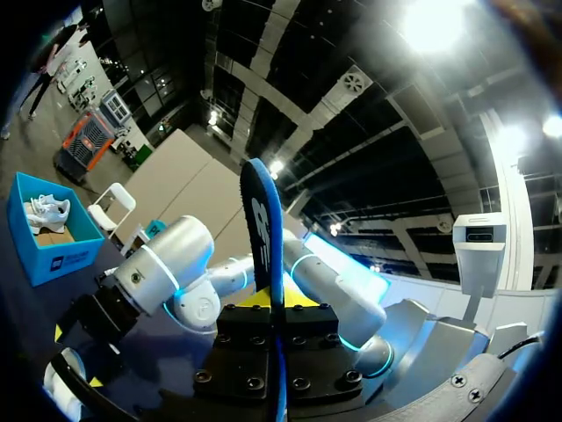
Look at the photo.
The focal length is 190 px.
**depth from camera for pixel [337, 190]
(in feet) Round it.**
24 ft

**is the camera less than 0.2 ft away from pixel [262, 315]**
no

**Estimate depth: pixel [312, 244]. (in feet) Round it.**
6 ft

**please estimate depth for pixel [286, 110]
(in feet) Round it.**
18 ft

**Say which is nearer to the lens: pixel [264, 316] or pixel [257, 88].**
pixel [264, 316]

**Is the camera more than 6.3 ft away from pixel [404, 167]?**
yes

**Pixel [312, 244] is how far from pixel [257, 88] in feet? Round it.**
19 ft

